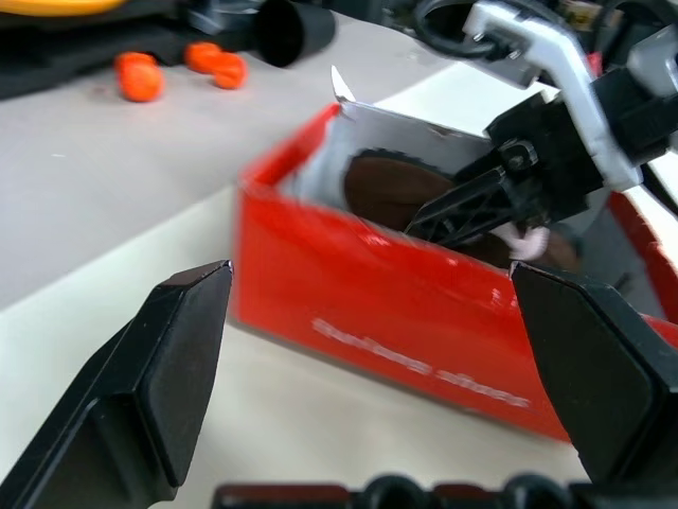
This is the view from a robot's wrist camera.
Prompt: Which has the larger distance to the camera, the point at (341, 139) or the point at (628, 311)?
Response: point at (341, 139)

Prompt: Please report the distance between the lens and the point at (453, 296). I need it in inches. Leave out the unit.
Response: 6.2

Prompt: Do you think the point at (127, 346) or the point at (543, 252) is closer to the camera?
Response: point at (127, 346)

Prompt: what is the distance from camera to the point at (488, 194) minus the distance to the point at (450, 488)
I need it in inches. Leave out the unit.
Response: 5.5

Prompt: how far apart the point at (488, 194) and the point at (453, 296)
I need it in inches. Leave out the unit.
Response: 2.6

